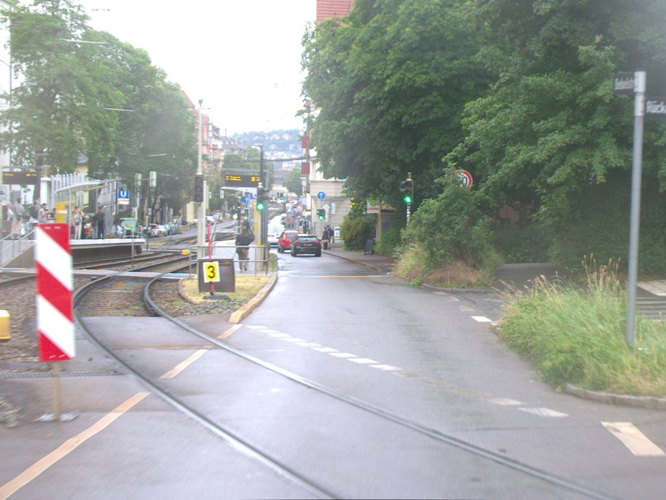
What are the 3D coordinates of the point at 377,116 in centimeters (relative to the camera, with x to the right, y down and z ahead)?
(167, -501, 5387)

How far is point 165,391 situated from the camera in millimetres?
10828

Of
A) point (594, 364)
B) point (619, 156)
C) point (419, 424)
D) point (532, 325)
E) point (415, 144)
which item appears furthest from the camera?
point (415, 144)

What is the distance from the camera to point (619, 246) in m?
30.9

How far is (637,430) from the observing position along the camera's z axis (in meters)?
10.4

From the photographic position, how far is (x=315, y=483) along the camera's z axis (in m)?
8.06

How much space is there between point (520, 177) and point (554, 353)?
20.6 metres

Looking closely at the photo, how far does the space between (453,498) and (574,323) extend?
7296 mm

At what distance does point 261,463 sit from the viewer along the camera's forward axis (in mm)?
8593

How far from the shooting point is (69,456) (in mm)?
8517

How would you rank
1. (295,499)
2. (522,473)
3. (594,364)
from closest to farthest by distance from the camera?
(295,499) → (522,473) → (594,364)

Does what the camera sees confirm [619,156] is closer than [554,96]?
Yes

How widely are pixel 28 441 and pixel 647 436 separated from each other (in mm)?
4405

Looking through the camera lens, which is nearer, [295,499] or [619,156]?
[295,499]

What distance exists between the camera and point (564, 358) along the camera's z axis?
13.2m

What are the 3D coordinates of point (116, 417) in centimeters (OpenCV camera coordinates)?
(-156, 120, 1035)

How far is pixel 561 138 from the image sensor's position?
95.5 ft

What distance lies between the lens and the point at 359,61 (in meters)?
53.7

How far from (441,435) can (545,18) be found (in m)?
24.7

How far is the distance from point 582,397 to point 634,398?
1.44 ft

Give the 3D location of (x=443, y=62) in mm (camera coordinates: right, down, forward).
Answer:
(3882, -6524, 49898)

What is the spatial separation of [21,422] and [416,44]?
4145cm

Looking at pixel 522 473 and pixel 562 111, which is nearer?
pixel 522 473
